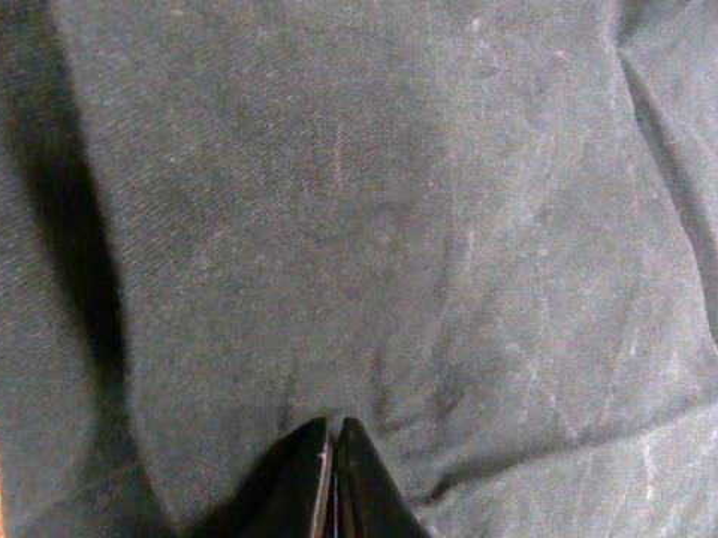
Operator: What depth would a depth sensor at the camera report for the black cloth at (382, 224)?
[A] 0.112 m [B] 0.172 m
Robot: [A] 0.112 m
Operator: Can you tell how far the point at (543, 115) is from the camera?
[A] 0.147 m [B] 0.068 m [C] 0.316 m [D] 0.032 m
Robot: [A] 0.147 m
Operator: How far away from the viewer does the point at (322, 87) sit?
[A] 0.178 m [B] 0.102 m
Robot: [B] 0.102 m
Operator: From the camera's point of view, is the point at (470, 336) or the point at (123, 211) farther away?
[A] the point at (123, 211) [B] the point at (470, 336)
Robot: [B] the point at (470, 336)
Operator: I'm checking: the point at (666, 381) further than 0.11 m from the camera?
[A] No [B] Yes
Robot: [B] Yes
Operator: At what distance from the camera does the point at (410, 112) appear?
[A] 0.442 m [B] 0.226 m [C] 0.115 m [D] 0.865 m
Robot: [C] 0.115 m
